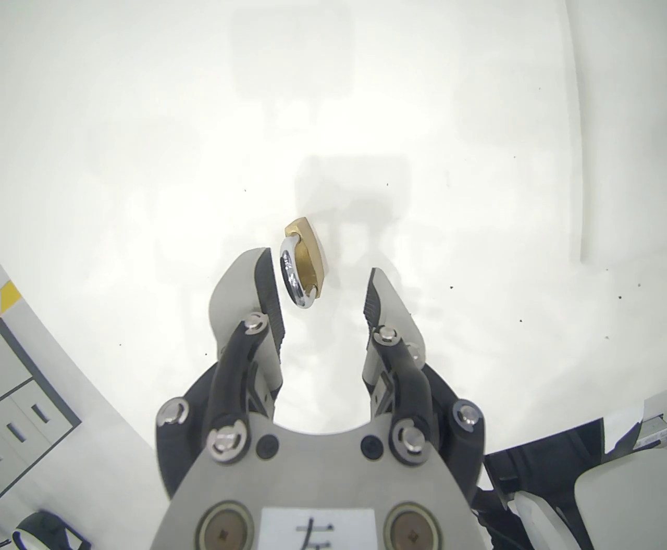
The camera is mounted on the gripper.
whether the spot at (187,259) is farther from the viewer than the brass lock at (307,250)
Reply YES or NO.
YES
